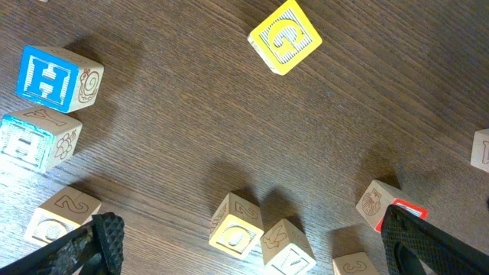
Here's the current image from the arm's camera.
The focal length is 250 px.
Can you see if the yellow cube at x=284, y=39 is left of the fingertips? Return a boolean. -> false
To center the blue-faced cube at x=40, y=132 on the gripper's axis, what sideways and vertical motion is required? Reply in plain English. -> Jog 12.4cm left and 0.9cm up.
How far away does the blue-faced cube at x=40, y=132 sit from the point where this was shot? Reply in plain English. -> The depth is 15.0cm.
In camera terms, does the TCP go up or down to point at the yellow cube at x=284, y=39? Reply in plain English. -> It has to go up to point at the yellow cube at x=284, y=39.
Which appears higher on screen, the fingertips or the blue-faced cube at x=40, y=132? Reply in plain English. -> In the picture, the blue-faced cube at x=40, y=132 appears higher than the fingertips.
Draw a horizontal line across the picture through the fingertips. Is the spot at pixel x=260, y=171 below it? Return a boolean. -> False.
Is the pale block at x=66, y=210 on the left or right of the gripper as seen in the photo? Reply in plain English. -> The pale block at x=66, y=210? left.
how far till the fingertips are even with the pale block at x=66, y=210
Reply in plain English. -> Looks like 6.2cm.
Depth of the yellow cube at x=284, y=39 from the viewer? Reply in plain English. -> Roughly 14.0cm.
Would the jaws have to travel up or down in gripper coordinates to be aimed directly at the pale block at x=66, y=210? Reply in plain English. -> For pointing at the pale block at x=66, y=210, the required vertical shift in the gripper's frame is down.
